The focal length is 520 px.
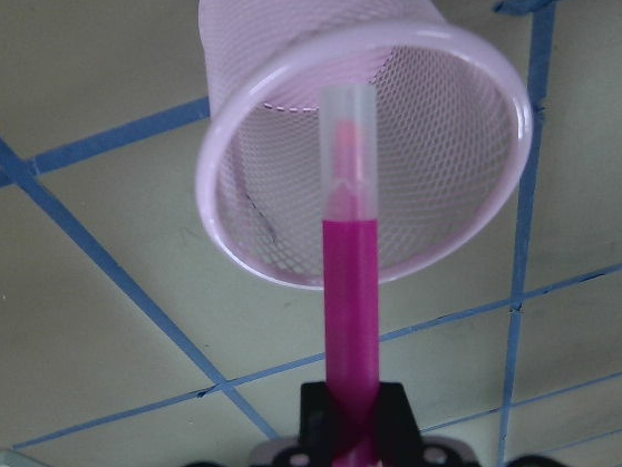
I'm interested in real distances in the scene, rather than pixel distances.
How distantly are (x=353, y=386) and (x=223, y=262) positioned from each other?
173 mm

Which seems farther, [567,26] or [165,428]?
[165,428]

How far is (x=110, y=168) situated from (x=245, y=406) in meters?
0.280

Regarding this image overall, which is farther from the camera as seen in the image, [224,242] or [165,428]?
[165,428]

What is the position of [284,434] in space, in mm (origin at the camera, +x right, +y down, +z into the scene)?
(-26, 198, 515)

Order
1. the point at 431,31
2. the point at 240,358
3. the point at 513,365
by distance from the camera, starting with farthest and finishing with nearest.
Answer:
the point at 513,365 > the point at 240,358 > the point at 431,31

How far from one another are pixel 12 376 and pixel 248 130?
26.5cm

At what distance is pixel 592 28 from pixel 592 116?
0.182 ft

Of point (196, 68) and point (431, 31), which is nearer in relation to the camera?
point (431, 31)

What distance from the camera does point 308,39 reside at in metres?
0.111

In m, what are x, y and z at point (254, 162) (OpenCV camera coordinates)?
(-0.021, -0.026, 0.190)

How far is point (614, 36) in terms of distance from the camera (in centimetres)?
23.5

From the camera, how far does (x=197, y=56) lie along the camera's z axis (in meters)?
0.204

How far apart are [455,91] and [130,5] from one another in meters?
0.118

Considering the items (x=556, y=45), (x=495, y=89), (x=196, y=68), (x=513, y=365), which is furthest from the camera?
(x=513, y=365)

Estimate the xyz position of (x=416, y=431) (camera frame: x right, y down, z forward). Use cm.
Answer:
(2.6, 4.9, 12.8)

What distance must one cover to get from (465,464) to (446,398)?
17.42 inches

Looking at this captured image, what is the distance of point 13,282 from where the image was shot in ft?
0.922

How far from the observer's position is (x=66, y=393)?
0.378 meters

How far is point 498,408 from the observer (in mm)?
578

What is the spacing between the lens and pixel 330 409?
14.1 cm

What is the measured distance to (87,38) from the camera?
19.1cm

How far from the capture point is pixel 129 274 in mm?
294
